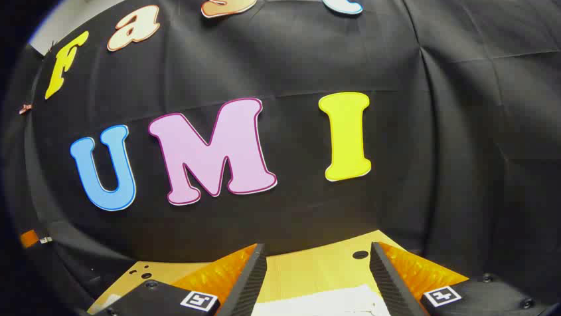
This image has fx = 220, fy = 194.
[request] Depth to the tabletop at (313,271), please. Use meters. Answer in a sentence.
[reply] Looking through the camera, the tabletop at (313,271) is about 0.601 m away.
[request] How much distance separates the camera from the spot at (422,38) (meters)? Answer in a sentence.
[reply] Along the camera's viewing axis, the spot at (422,38) is 0.599 m out.
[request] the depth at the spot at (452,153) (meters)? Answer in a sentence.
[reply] The estimated depth of the spot at (452,153) from the camera is 0.599 m.
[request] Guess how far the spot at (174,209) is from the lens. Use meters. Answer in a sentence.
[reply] The spot at (174,209) has a depth from the camera of 0.642 m.
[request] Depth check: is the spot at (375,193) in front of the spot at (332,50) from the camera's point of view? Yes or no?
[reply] no
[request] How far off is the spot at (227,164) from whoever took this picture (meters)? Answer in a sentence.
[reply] The spot at (227,164) appears at a camera distance of 0.627 m.
